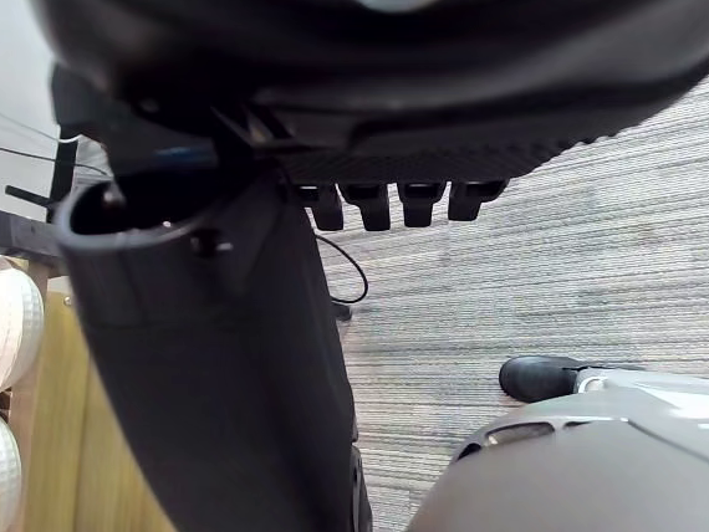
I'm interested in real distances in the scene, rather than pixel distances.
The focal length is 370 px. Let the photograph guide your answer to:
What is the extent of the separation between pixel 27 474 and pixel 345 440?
27.7cm

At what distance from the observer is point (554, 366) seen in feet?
1.591

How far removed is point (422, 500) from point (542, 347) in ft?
0.950

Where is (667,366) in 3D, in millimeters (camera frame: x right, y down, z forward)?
(398, 128, 448)

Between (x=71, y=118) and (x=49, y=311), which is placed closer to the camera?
(x=71, y=118)

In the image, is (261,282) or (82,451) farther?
(82,451)

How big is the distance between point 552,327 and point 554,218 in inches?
6.41

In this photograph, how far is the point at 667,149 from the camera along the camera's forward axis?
1.645ft

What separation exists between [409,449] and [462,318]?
0.218 metres

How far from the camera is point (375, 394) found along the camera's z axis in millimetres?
609

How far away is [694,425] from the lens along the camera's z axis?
0.149 meters

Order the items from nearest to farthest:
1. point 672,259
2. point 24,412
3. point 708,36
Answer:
point 708,36, point 24,412, point 672,259

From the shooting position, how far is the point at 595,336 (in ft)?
1.600

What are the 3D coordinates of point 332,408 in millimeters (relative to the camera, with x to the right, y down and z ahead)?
(-4, 24, 61)

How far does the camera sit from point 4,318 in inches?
9.06

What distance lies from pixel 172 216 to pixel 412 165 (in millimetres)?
38

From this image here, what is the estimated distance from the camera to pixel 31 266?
0.259 metres

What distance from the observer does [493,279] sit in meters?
0.564

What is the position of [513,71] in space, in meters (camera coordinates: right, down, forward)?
(0.020, -0.024, 0.046)

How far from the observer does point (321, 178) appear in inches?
2.67

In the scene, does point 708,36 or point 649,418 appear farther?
point 649,418

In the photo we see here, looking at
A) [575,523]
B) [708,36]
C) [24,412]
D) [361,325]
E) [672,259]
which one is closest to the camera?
[708,36]

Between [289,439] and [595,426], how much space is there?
0.412ft
